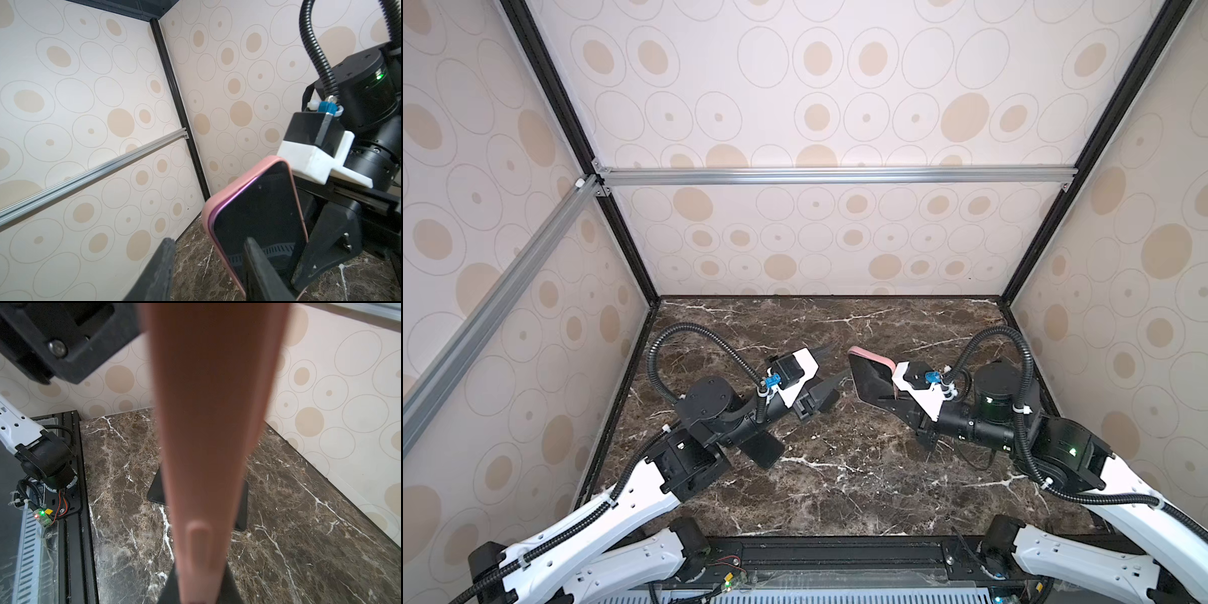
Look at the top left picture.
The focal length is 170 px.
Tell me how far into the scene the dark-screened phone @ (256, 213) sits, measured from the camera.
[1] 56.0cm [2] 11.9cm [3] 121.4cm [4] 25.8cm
2

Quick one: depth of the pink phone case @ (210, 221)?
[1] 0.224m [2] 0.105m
2

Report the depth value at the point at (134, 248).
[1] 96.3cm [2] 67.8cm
2

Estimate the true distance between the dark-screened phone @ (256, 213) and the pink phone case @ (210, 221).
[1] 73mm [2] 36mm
2

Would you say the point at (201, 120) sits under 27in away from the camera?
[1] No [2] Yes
1

